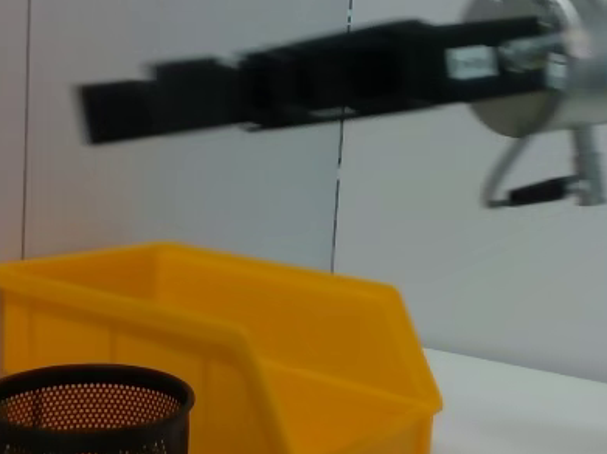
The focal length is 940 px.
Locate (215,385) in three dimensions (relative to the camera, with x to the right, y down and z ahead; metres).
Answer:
(-0.041, 0.074, 0.445)

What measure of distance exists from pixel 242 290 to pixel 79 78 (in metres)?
0.16

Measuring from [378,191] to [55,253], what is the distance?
39.0cm

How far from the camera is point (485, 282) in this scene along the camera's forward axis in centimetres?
86.2

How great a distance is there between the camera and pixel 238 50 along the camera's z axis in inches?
28.62

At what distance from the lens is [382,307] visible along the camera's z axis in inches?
21.12

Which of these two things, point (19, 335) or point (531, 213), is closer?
point (19, 335)

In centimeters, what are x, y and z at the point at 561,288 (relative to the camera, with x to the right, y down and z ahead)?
(22.7, 5.5, 83.3)

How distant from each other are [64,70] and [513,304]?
1.538ft

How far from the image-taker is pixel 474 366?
2.761 ft

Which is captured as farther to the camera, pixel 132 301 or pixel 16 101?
pixel 16 101

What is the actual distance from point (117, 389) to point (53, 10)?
0.25m

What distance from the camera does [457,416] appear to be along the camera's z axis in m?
0.70

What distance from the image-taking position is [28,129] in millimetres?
547

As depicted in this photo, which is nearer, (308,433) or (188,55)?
(308,433)

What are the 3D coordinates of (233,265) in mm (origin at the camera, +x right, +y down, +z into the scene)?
(-44, 25, 600)

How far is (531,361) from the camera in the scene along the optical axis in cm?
85.1

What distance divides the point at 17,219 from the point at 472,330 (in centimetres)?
46.7

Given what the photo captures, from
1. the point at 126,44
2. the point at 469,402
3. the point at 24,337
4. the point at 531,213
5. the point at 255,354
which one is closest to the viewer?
the point at 255,354

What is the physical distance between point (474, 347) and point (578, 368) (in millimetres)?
94

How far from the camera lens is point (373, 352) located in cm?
54.4

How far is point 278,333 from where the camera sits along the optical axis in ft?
1.91

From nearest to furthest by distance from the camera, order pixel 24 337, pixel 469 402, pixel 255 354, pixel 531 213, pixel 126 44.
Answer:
pixel 255 354 < pixel 24 337 < pixel 126 44 < pixel 469 402 < pixel 531 213
